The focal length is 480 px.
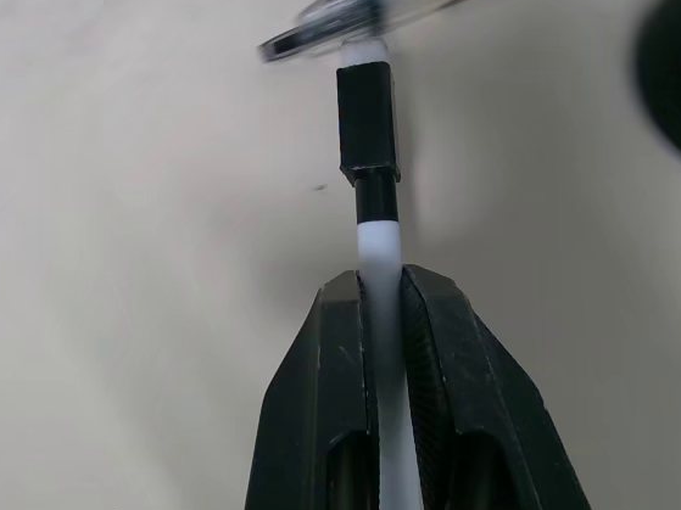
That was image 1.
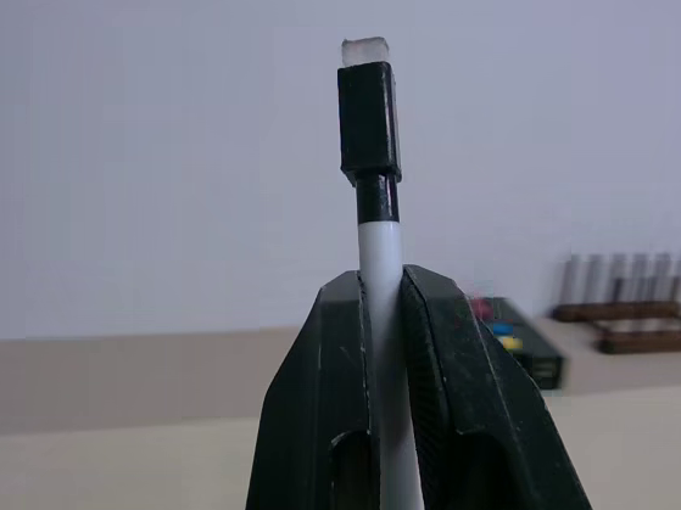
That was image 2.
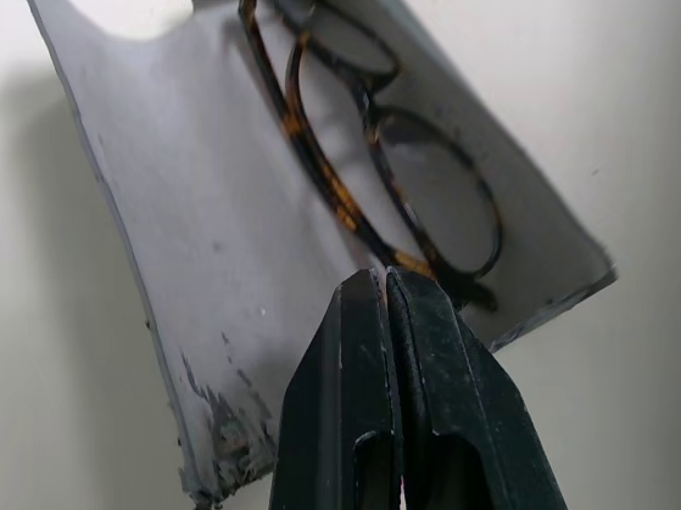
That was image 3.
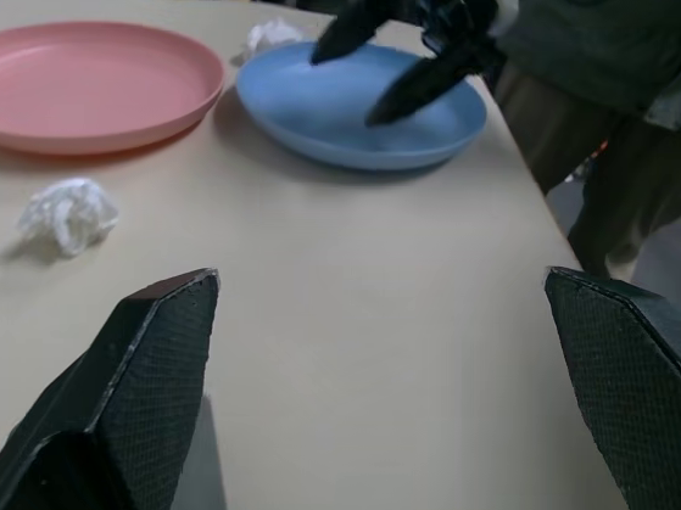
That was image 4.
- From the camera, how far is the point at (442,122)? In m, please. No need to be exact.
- About 0.40m.
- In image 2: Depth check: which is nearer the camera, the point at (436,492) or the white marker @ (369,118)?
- The point at (436,492).
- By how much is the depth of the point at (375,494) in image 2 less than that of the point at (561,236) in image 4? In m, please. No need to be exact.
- 0.25m.
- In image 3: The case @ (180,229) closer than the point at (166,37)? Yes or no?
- Yes.
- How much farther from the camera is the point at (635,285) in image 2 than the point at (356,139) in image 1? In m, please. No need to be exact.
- 0.62m.
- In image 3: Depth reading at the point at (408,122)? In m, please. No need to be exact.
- About 0.16m.
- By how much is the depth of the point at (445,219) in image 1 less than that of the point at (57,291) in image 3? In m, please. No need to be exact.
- 0.03m.
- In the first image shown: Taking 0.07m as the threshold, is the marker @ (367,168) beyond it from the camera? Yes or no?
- Yes.
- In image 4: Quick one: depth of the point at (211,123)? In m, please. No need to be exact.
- About 0.35m.
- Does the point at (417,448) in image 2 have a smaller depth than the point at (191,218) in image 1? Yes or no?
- Yes.
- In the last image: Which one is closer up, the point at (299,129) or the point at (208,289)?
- The point at (208,289).
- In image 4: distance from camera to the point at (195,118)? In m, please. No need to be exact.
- About 0.33m.
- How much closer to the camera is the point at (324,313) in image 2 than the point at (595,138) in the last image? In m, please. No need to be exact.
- 0.85m.
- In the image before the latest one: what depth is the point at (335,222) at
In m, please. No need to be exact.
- About 0.15m.
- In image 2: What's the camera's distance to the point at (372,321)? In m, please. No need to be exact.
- About 0.09m.
